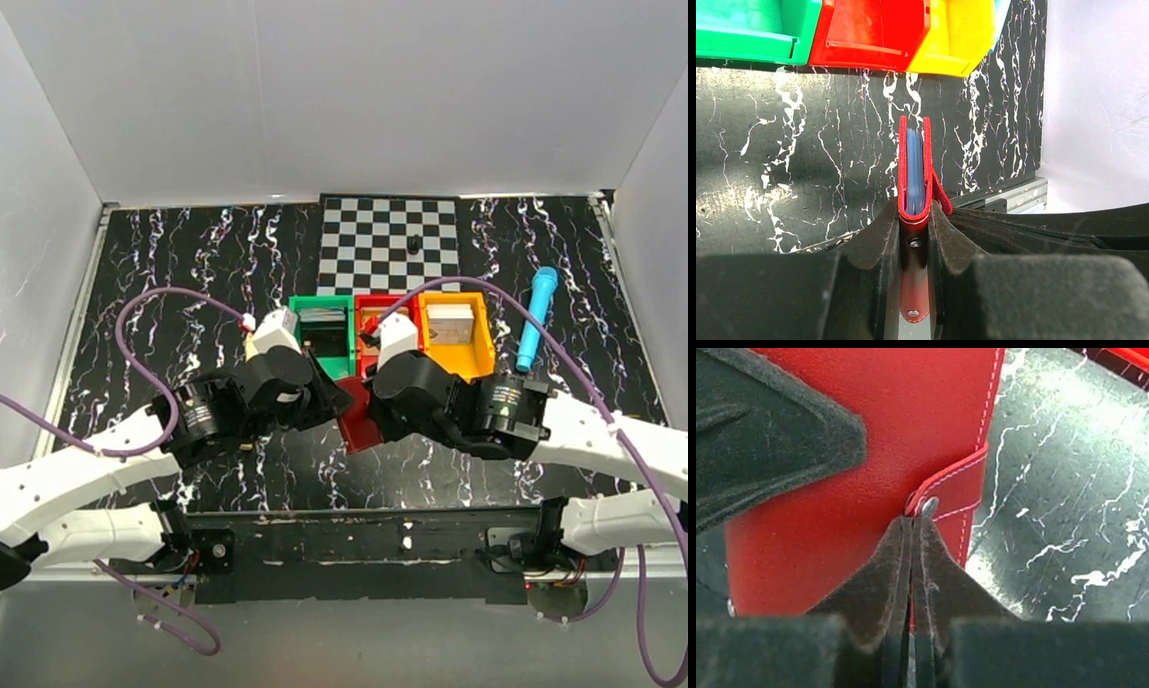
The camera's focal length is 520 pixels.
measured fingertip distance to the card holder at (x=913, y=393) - 4 cm
